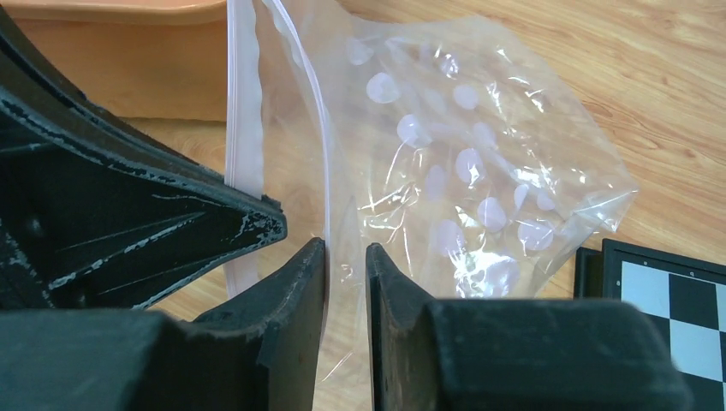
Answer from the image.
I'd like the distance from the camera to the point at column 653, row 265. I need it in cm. Its depth is about 28.4 centimeters.
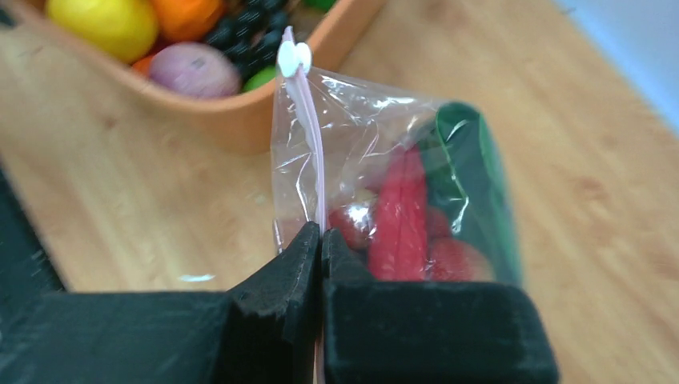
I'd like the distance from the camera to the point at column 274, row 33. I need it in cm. Its depth is about 32.4 centimeters.
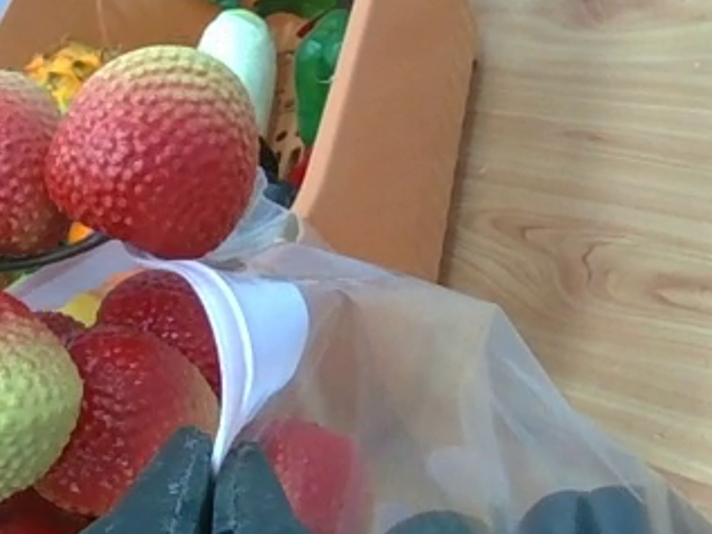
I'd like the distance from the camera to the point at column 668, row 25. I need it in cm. Its depth is about 58.1 centimeters.
